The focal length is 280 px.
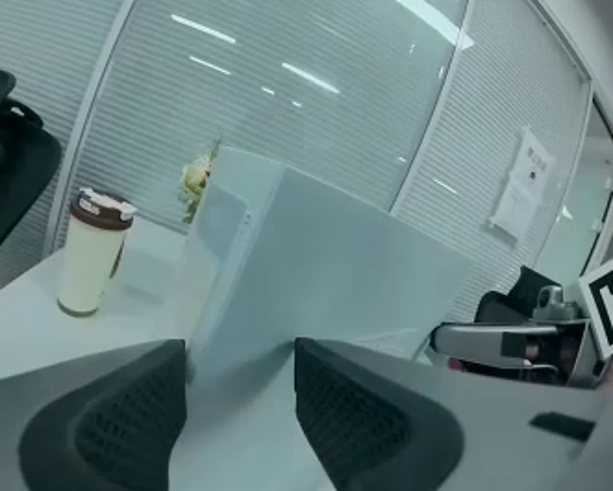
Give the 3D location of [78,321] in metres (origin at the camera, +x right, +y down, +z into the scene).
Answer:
(-0.336, 0.129, 0.338)

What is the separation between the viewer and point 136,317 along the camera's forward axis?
0.42m

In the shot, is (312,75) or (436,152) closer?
(312,75)

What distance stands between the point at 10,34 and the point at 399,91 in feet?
4.56

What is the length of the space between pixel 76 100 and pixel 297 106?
71.7 centimetres

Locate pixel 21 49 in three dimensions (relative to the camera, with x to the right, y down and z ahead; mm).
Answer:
(-893, -621, 469)

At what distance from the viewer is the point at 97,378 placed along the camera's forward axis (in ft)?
0.19

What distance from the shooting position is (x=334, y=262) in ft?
0.36

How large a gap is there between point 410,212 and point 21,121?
4.143ft

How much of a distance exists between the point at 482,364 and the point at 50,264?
0.64 meters

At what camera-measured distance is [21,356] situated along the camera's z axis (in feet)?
0.76

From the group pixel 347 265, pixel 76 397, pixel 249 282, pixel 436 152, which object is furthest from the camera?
pixel 436 152

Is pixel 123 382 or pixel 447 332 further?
pixel 447 332

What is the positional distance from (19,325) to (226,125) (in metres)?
0.75

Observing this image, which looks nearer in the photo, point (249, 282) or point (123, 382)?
point (123, 382)

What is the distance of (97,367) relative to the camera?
0.203 feet

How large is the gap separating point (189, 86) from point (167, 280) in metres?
0.59

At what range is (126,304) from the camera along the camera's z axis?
43.6 centimetres

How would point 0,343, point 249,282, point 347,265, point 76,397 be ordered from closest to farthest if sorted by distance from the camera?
point 76,397 < point 249,282 < point 347,265 < point 0,343

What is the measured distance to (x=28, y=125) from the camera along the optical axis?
384 millimetres

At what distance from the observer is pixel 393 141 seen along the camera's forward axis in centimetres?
98.0

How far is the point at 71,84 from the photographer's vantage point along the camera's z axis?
58.1cm

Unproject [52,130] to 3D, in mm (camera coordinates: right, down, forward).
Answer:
(-792, -351, 611)
